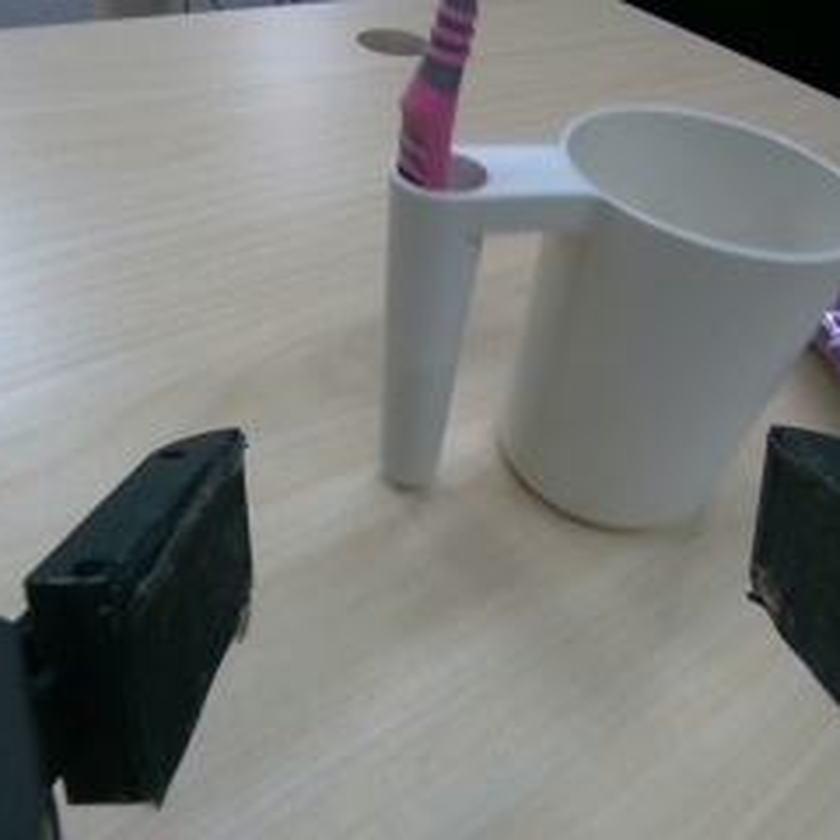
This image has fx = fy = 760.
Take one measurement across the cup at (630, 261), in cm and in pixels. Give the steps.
Actual size ≈ 11.6 cm
Edges: (622, 527), (636, 107)
Size in pixels = √((636 - 622)² + (527 - 107)²) = 420 px
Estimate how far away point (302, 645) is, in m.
0.185
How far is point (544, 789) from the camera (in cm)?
16.8
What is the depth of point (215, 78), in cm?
42.1
